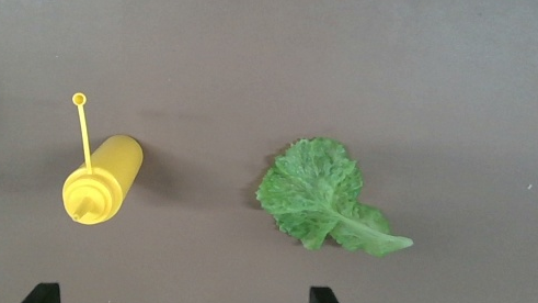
**Question:** Which way, right or left, would the yellow squeeze bottle @ (95, 189) travel in the picture if someone kicked it straight at the lettuce?
**Answer:** right

**Question:** After the wrist spins the camera half a turn around its viewing axis, where would the lettuce be relative to the yellow squeeze bottle @ (95, 189): left or right?
**Answer:** left

